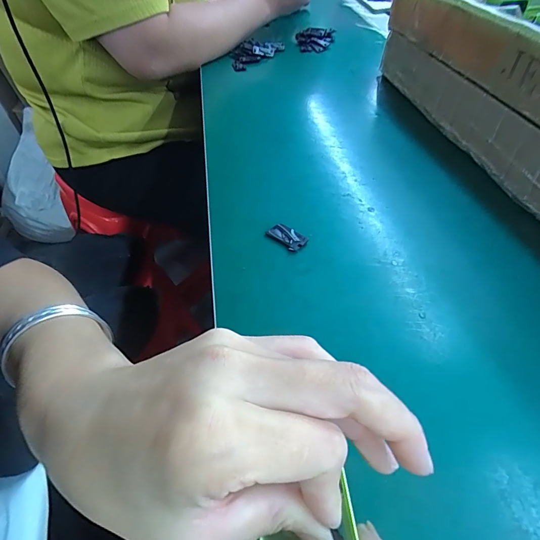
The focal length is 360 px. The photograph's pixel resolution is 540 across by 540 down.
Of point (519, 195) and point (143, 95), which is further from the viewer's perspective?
point (143, 95)

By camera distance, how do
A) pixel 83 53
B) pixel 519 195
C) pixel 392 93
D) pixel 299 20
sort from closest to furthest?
pixel 519 195
pixel 392 93
pixel 83 53
pixel 299 20

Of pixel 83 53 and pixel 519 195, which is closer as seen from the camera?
pixel 519 195

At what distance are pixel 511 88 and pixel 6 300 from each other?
40.5 centimetres

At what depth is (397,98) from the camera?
452mm

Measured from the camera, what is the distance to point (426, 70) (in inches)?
14.69

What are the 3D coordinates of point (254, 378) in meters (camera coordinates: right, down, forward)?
(-0.005, 0.036, 0.117)

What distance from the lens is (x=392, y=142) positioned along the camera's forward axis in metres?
0.555

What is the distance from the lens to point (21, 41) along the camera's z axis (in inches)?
21.22

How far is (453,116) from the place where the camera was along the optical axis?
345mm

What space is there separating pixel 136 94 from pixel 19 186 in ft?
2.866

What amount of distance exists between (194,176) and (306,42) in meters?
0.313

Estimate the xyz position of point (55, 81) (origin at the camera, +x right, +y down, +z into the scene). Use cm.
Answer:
(-36.1, -31.8, 59.9)

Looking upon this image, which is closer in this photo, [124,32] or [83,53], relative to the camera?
[124,32]

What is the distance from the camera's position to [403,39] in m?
0.414

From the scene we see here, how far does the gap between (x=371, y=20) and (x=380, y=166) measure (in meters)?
0.276

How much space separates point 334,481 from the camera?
11.8cm

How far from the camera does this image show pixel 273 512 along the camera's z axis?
132mm

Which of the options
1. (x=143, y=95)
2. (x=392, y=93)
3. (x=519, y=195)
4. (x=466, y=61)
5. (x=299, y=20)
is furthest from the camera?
(x=299, y=20)

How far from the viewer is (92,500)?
0.396 ft

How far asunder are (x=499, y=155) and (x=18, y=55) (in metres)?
0.723

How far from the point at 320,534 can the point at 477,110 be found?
346 millimetres

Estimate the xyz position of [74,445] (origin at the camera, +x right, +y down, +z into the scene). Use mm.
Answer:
(-70, 63, 127)
